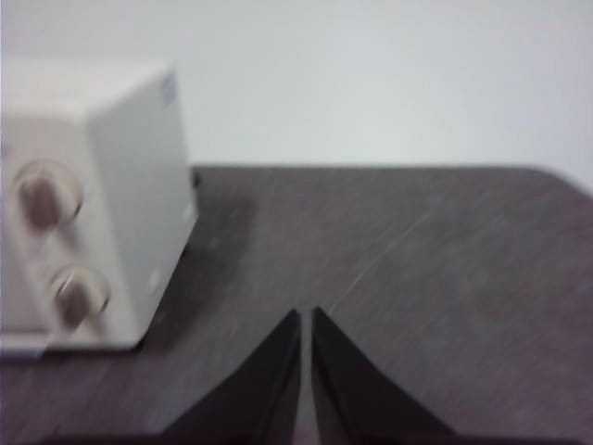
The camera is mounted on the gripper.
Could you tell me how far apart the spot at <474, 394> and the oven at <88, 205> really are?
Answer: About 29.9 cm.
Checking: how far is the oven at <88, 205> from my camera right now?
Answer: About 25.0 cm.
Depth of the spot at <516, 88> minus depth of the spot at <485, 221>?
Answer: About 12.4 cm.
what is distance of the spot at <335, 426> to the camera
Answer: About 8.0 cm.
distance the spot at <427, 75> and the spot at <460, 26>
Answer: About 8.2 cm.
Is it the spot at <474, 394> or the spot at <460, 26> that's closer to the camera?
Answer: The spot at <474, 394>.
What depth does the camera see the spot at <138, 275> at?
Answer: About 30.0 cm.
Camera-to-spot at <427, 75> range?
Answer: About 68.0 cm.
